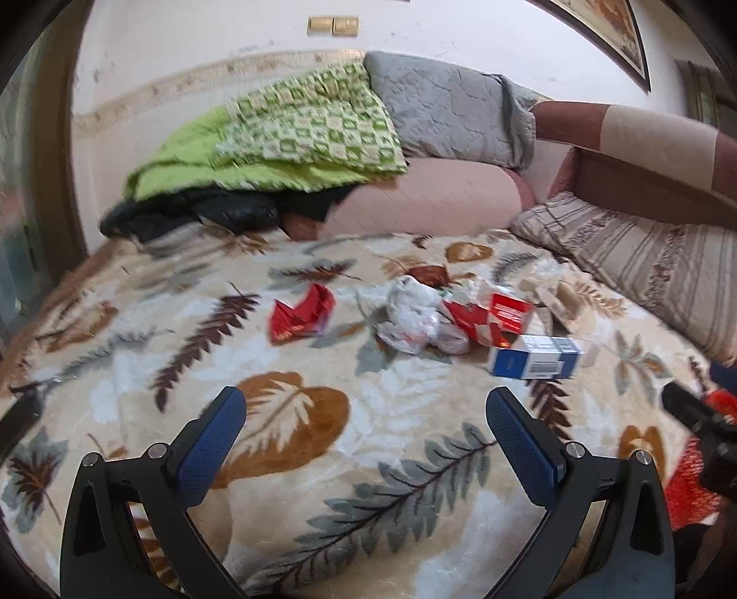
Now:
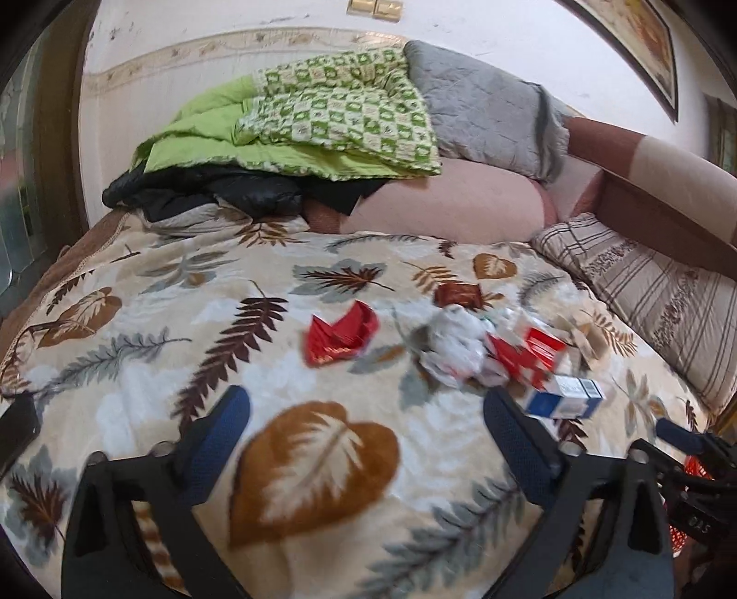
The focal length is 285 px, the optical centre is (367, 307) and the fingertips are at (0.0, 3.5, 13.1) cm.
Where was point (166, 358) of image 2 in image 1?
[152, 348]
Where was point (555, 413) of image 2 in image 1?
[526, 373]
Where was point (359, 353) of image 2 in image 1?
[319, 330]
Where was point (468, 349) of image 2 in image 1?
[421, 315]
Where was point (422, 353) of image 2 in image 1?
[378, 325]
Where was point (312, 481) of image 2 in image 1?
[260, 435]
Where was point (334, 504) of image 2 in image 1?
[277, 454]
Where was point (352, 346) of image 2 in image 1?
[309, 322]
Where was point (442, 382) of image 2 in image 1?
[398, 348]
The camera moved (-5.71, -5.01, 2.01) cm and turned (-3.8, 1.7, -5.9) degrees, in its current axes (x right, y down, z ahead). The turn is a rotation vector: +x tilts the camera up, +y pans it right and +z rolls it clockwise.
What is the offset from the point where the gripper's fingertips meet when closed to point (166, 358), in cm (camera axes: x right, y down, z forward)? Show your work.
Same point in image 1: (152, 348)
Lens distortion: too large to triangulate
Depth by eye ~ 24.0 cm
Right of the camera ~ -21.1 cm
Down from the camera ~ 5.4 cm
Offset = (right, down, depth) - fingertips = (-21.1, 5.4, 24.0) - (0.0, 3.5, 13.1) = (-21.1, 1.9, 10.9) cm
Would closing now pinch that exact spot? no
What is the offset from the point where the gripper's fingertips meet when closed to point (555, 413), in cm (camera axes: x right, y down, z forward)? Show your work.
Same point in image 1: (526, 373)
Lens distortion: too large to triangulate
Depth by eye ~ 25.0 cm
Right of the camera ~ 21.0 cm
Down from the camera ~ 11.8 cm
Offset = (right, down, depth) - fingertips = (21.0, 11.8, 25.0) - (0.0, 3.5, 13.1) = (21.0, 8.3, 11.9) cm
Would closing now pinch that exact spot? no
